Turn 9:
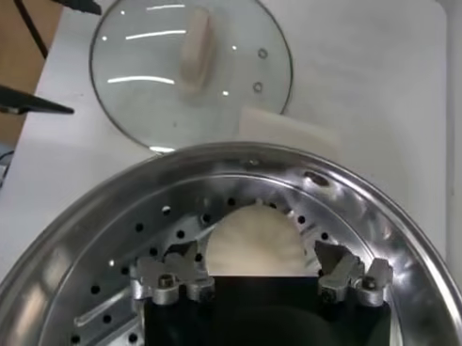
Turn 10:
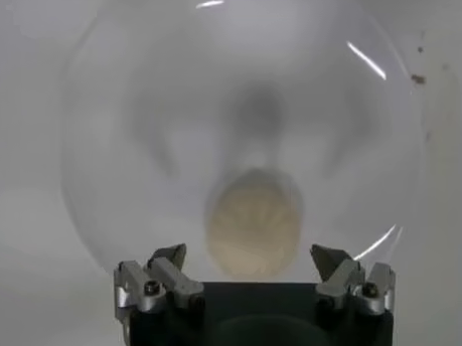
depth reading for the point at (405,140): 30.2cm.
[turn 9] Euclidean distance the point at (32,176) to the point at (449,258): 57.1cm.
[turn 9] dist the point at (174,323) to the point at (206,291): 2.0cm.
